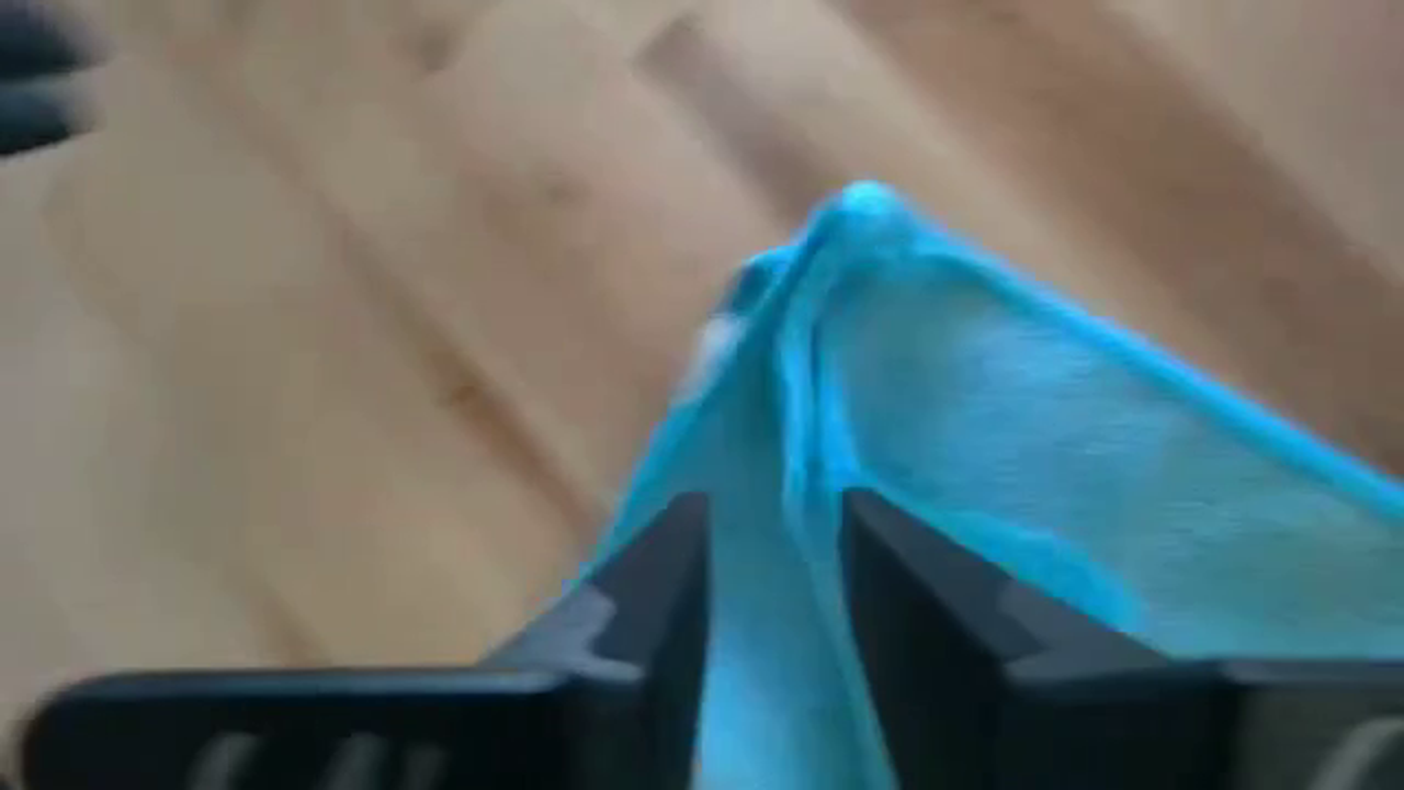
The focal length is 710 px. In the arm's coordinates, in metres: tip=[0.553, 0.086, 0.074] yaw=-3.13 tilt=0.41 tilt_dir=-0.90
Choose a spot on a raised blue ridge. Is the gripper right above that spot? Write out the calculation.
Raised blue ridge: at (801, 418)
Going straight down, the gripper lands at: (821, 468)
Offset right in the picture ≈ -0.005 m
Offset up in the picture ≈ 0.012 m
Picture right, in the arm's axes = (cos(yaw), sin(yaw)) = (cos(-3.13), sin(-3.13)) = (-1.000, -0.012)
Picture up, in the arm's axes = (-sin(yaw), cos(yaw)) = (0.012, -1.000)
Move = offset right × picture right + offset up × picture up = -0.005 × (-1.000, -0.012) + 0.012 × (0.012, -1.000) = (0.005, -0.012) m
Goal = tip + move = (0.553, 0.086) + (0.005, -0.012) = (0.558, 0.074) m
Length of the move = √(0.005² + (-0.012)²) = 0.013 m
Lined up (within 0.02 m)? 0.013 < 0.02, so yes
